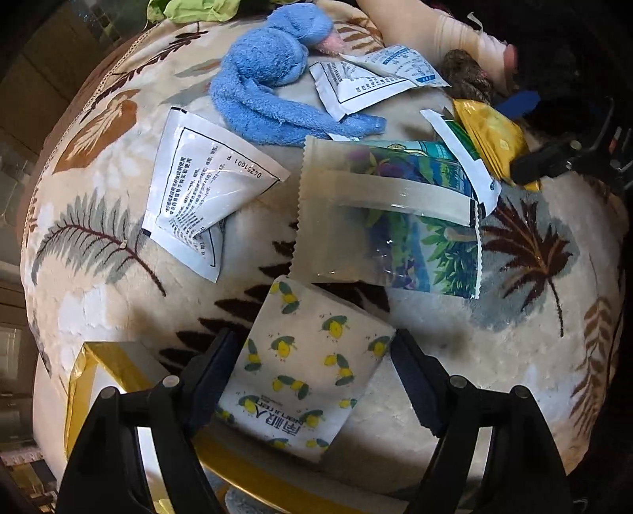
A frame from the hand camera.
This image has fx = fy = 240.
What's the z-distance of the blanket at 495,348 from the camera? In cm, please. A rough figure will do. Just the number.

10

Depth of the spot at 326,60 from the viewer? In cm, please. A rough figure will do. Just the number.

16

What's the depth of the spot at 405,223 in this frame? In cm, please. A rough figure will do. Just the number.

9

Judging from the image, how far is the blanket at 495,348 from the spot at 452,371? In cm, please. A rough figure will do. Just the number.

3

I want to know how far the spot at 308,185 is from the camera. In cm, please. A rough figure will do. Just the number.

10

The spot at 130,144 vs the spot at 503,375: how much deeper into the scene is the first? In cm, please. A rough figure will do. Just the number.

4

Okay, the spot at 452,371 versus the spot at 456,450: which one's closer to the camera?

spot at 456,450

